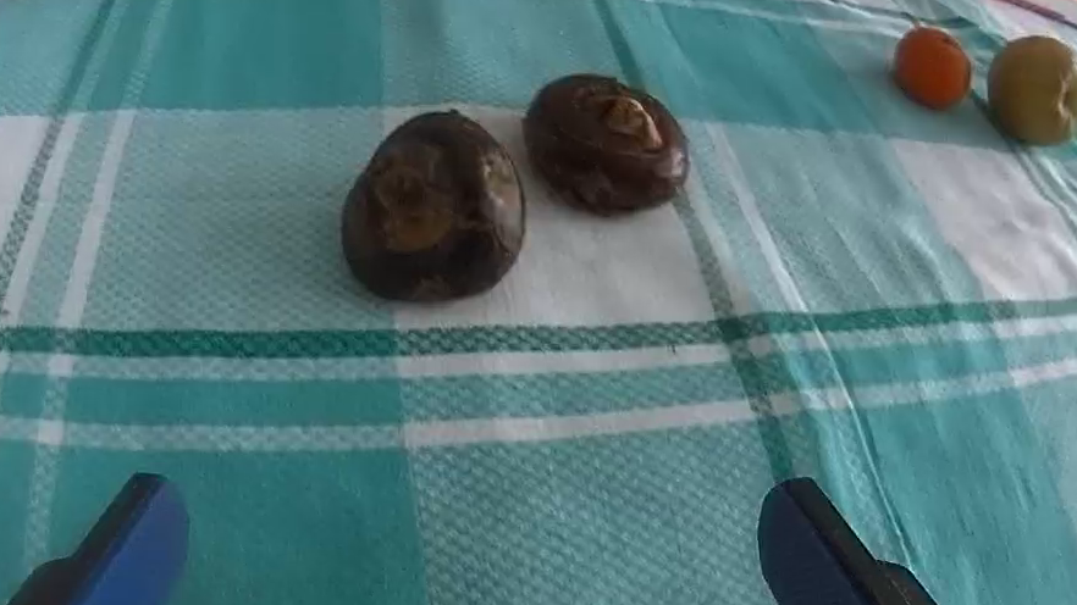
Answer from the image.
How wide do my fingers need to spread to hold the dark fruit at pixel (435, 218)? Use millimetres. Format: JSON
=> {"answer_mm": 39}
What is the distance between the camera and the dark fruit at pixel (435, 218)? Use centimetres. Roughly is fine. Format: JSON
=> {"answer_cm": 16}
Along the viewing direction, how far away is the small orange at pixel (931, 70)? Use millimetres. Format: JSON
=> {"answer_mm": 250}
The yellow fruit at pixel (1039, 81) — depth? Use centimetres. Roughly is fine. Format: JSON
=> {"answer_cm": 24}
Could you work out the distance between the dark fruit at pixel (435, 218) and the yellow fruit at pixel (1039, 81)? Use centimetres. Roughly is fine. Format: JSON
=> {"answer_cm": 26}
